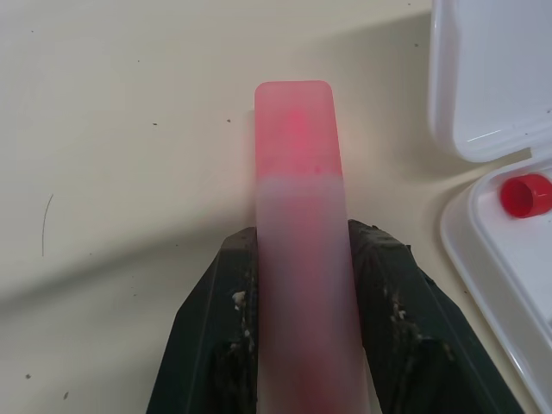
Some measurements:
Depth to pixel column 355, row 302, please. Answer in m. That's 0.086m.
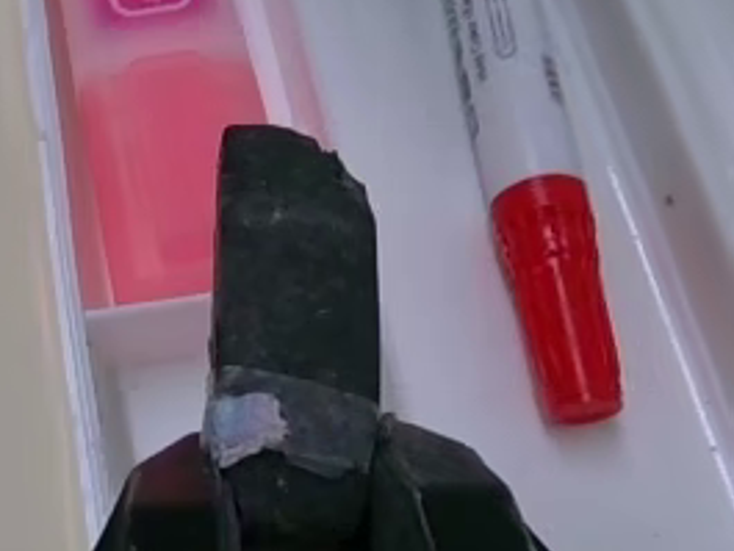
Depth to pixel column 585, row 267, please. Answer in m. That's 0.155m.
